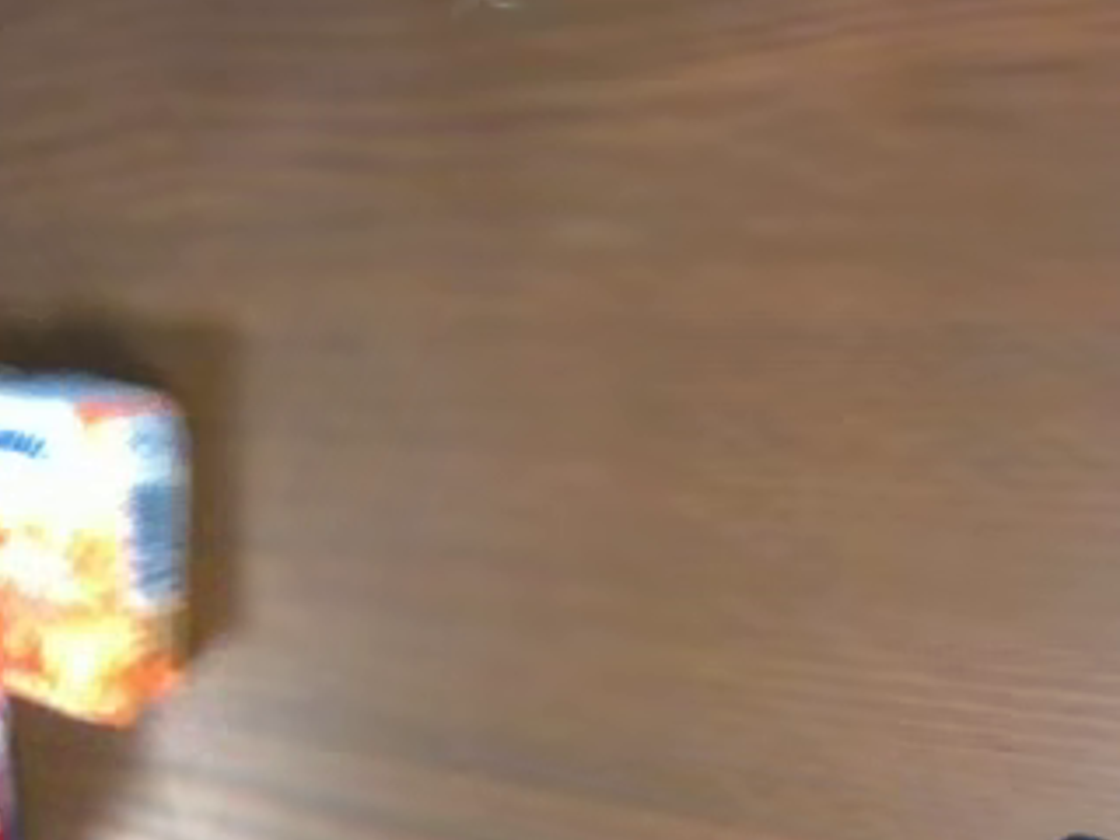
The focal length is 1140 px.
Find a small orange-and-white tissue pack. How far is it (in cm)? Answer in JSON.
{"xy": [57, 446], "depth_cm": 24.8}
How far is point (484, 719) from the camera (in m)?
0.25
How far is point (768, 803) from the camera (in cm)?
22.3
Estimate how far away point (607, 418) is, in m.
0.22
